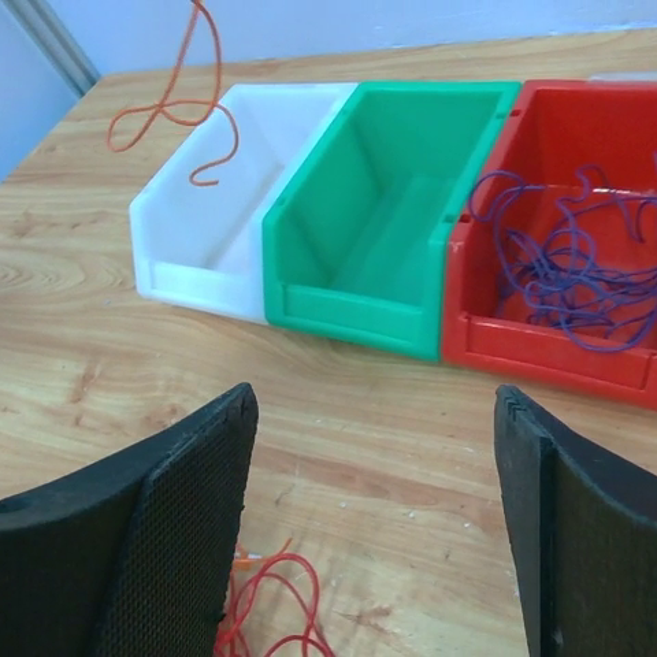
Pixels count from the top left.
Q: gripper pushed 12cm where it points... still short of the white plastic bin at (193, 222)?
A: yes
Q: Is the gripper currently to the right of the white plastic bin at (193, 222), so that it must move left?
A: yes
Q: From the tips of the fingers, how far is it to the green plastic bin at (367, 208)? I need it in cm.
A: about 30.9cm
